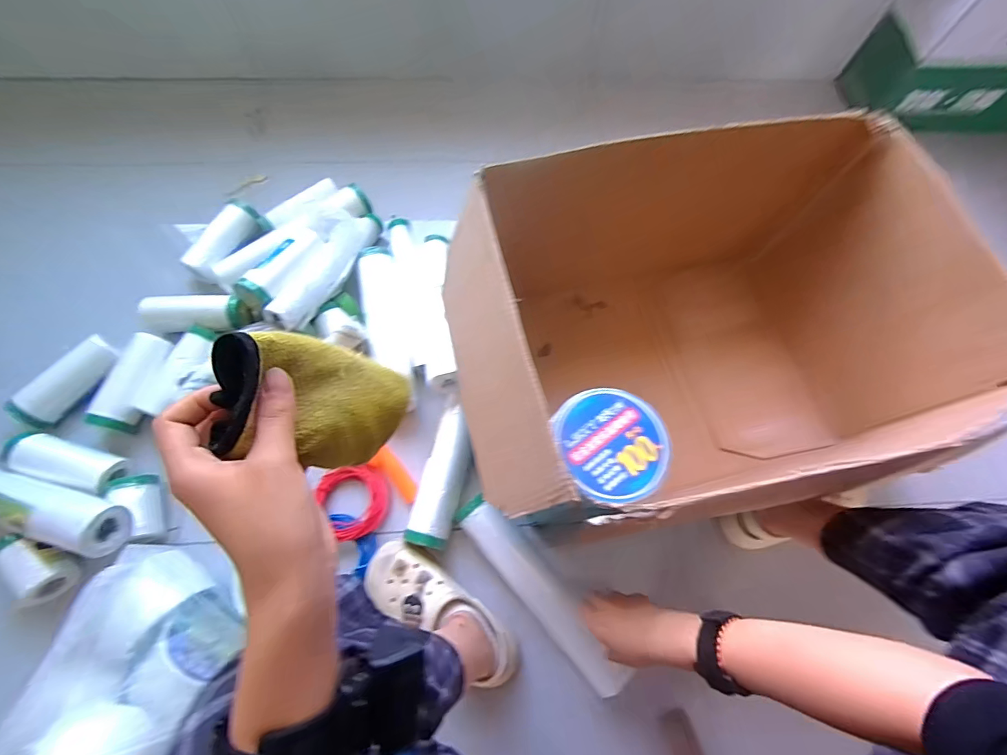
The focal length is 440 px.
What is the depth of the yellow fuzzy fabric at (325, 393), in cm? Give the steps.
Edges: (211, 394), (408, 411)
Real size ≈ 12.3 cm
Size in pixels = √((408 - 211)² + (411 - 394)²) = 198 px
Depth = focal length · real size / size in pixels = 440 · 12.3 / 198 = 27.3 cm
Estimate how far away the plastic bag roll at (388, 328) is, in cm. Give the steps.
Edges: (379, 246), (409, 411)
Real size ≈ 31.3 cm
Size in pixels = √((409 - 379)² + (411 - 246)²) = 168 px
Depth = focal length · real size / size in pixels = 440 · 31.3 / 168 = 82.0 cm
